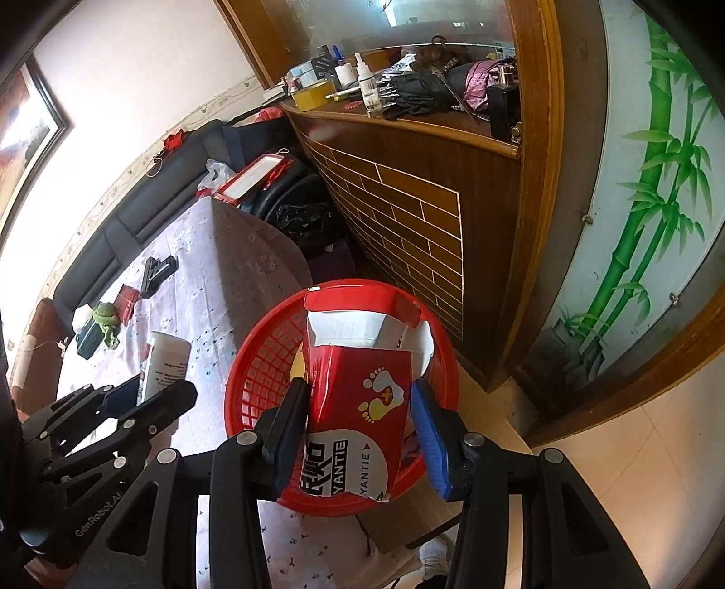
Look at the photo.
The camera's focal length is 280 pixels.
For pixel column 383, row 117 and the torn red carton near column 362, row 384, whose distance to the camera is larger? pixel column 383, row 117
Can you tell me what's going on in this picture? A black gripper is holding a torn red and white package over a red plastic basket, next to a table with a patterned cloth in a room with a dark sofa and a wooden counter.
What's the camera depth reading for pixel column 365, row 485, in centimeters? 8.9
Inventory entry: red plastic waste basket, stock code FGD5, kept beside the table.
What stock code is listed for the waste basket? The stock code listed is FGD5.
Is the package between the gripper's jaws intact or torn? It is torn.
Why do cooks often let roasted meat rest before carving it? Resting helps the meat hold on to its juices when it is cut.
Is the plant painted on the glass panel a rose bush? No, it looks like bamboo.
